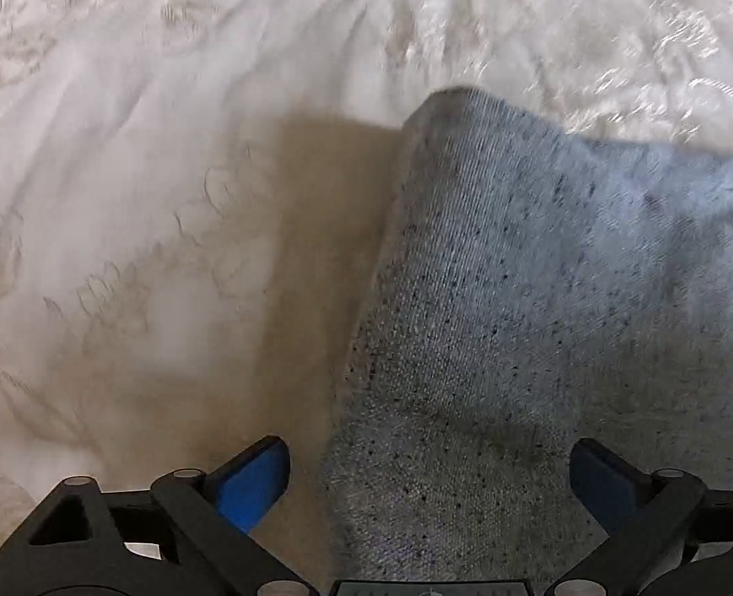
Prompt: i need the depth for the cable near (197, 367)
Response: I can't tell, because I don't see any cable.

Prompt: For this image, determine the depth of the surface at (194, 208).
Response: 0.170 m.

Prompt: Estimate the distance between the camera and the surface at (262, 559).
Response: 0.069 m.

